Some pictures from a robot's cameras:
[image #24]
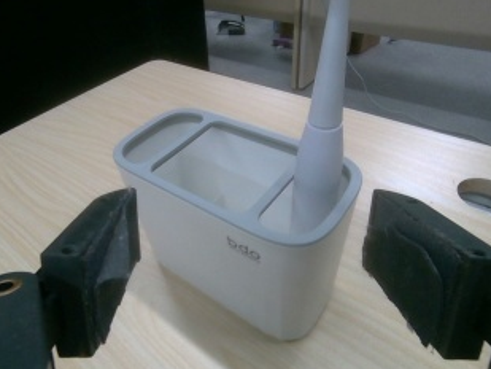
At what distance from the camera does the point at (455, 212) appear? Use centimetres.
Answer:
32.5
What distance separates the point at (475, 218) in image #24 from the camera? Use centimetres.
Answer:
31.9
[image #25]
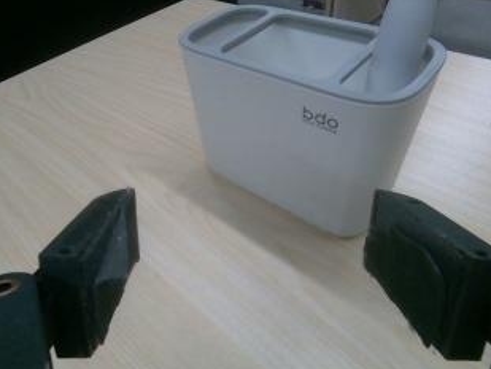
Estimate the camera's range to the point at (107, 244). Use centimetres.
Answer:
7.4
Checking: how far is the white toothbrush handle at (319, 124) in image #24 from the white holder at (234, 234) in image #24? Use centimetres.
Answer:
6.8
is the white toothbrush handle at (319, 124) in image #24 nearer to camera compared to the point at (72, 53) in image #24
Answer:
Yes.
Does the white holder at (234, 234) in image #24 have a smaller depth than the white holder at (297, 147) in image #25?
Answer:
Yes.
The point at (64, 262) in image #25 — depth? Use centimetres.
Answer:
6.2
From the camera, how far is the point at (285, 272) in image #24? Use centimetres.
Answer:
17.6
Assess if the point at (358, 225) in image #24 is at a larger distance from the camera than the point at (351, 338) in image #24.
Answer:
Yes.
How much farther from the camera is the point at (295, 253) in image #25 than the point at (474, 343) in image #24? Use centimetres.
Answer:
16.6
